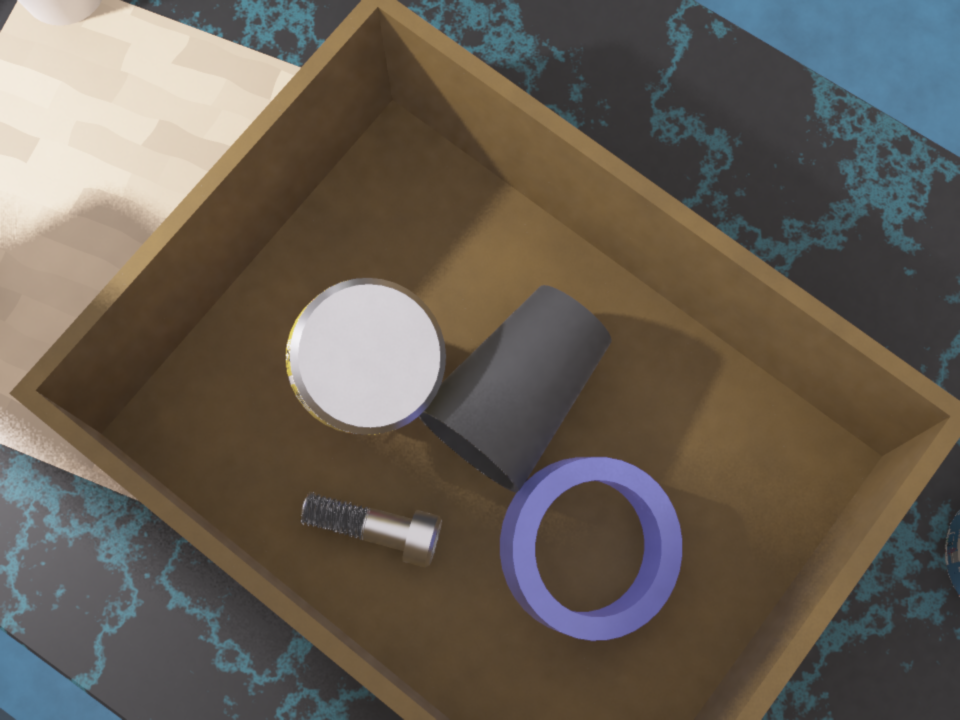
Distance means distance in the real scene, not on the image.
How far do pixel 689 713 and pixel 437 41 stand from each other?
0.41 m

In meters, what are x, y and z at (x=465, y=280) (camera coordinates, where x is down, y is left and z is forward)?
(-0.050, 0.009, 0.798)

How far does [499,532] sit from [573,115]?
0.28m

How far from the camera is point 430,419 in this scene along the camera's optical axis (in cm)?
75.4

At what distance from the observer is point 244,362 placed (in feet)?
2.58

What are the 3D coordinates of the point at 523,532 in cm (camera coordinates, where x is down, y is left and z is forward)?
(9.5, -2.4, 70.0)

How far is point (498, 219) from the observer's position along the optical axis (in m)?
0.81

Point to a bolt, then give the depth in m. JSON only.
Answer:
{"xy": [376, 526], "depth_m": 0.735}

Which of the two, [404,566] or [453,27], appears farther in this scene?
[453,27]

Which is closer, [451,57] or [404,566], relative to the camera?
[451,57]

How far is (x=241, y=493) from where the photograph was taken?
2.512ft

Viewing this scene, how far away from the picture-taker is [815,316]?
2.197 ft

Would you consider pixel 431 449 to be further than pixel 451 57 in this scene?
Yes

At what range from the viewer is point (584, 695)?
73.6cm

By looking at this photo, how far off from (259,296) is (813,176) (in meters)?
0.36

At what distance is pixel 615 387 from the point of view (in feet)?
2.56

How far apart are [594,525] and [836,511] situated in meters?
0.14

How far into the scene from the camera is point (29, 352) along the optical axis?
0.79 metres
